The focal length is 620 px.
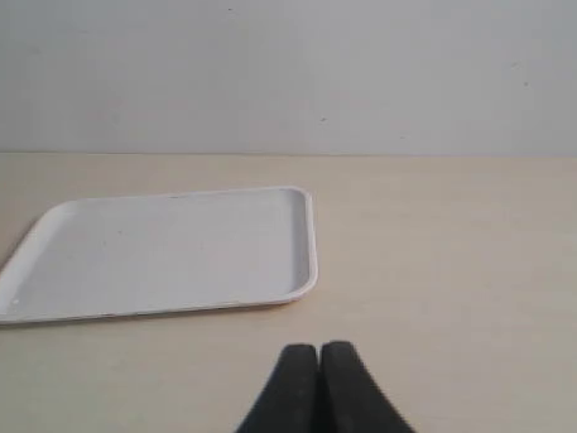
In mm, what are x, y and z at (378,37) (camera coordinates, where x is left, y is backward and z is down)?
(-93, -641, -185)

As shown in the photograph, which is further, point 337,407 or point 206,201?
point 206,201

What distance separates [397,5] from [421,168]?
171 millimetres

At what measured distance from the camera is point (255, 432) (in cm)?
8.5

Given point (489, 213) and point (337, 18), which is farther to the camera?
point (337, 18)

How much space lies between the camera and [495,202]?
595 mm

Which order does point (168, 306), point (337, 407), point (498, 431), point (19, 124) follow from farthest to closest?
point (19, 124)
point (168, 306)
point (498, 431)
point (337, 407)

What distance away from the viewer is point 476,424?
36.2 cm

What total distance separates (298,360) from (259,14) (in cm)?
59.7

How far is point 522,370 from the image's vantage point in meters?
0.40

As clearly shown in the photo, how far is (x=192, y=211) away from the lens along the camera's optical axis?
61.9 centimetres

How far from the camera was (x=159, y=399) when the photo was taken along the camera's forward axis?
401mm

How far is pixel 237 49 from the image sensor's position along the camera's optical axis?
0.68 m

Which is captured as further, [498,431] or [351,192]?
[351,192]

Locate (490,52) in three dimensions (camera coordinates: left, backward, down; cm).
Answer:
(-20.4, -62.6, -16.6)

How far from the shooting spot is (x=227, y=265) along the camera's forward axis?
0.53 m

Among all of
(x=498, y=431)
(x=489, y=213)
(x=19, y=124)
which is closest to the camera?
(x=498, y=431)

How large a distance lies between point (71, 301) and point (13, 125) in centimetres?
38.4

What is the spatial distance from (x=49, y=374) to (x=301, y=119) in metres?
0.39

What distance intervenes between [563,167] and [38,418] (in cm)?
54.6

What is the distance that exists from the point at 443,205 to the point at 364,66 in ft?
0.58

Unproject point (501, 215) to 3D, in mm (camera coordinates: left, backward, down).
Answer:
(-198, -573, -1)

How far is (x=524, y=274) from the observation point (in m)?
0.49
